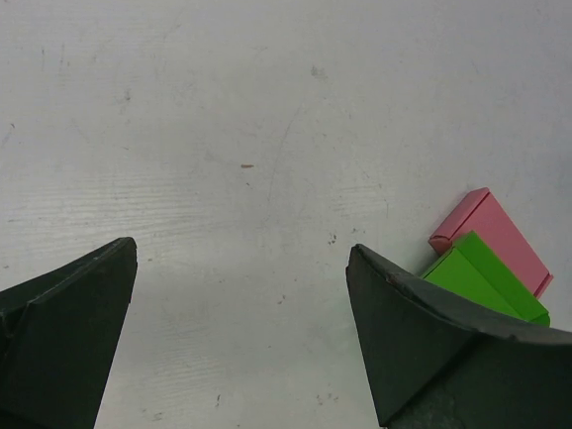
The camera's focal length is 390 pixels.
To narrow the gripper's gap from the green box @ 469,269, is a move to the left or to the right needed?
right
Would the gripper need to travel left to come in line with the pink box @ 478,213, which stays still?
Nope
